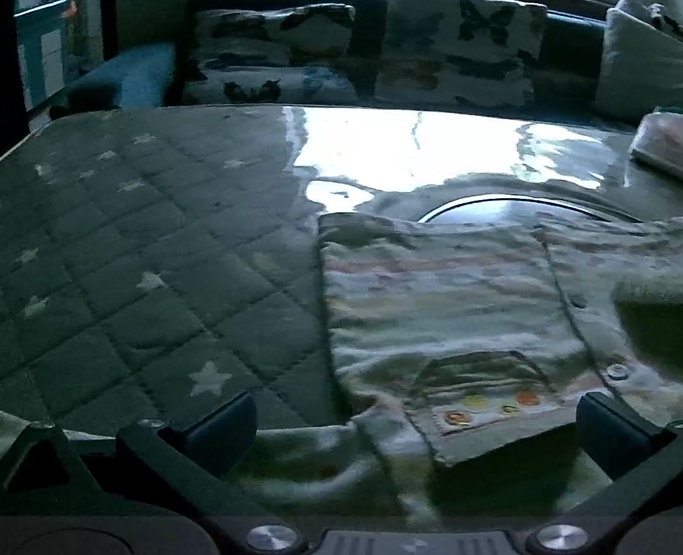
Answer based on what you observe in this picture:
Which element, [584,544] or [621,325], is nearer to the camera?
[584,544]

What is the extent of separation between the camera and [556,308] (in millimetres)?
302

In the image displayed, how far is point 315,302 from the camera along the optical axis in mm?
306

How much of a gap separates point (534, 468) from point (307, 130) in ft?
1.44

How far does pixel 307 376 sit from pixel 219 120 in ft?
1.35

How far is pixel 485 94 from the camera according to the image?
1.68 meters

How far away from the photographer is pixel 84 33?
3.14 metres

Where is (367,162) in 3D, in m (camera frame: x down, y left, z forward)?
(-0.110, -0.023, 0.471)

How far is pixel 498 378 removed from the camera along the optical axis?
0.814ft

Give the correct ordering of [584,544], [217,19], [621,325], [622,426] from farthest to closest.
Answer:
[217,19], [621,325], [622,426], [584,544]

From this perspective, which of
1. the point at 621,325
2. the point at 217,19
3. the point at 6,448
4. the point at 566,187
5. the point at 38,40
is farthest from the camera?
the point at 38,40

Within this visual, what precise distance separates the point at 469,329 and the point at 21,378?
0.884 feet

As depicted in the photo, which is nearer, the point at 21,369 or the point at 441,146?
the point at 21,369

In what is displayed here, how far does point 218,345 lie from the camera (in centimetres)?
27.5

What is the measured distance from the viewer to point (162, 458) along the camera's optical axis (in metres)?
0.09

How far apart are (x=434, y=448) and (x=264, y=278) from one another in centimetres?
16.6

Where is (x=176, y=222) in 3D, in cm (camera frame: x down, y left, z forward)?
(-4.3, 13.1, 37.9)

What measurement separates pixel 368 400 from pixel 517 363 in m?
0.09

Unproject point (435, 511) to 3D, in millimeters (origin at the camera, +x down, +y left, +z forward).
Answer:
(95, -36, 185)

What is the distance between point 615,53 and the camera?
1.61 metres

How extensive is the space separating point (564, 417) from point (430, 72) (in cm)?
168.4

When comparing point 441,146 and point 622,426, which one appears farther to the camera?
point 441,146

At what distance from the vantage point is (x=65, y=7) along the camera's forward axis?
106.37 inches
